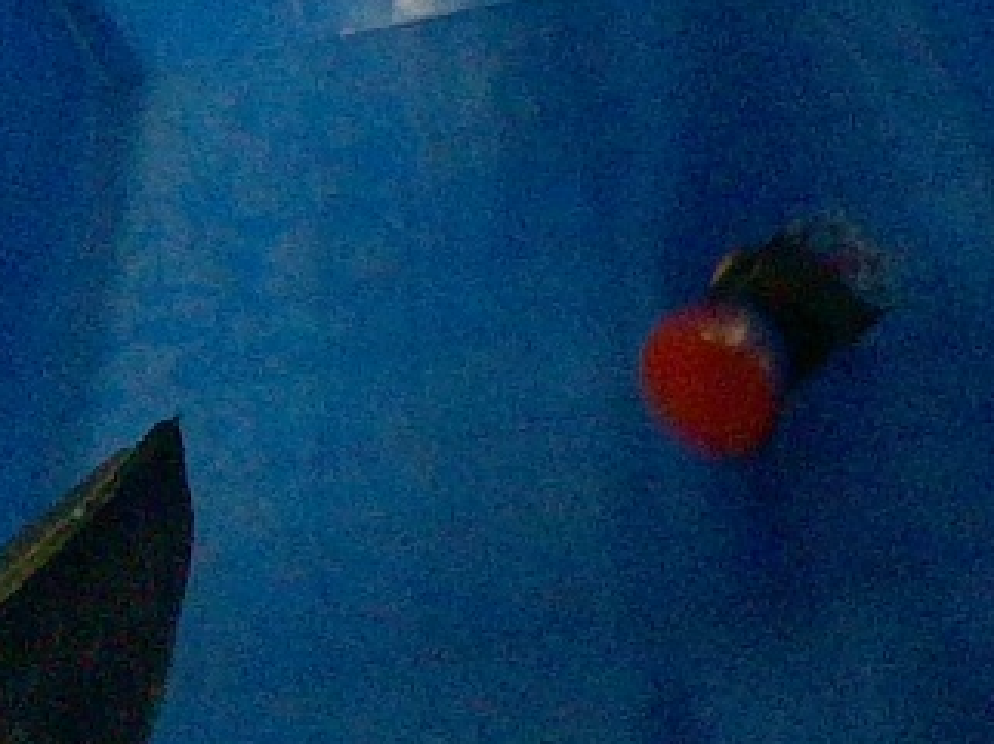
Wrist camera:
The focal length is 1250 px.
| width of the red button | 39 millimetres |
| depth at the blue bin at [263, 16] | 481 millimetres |
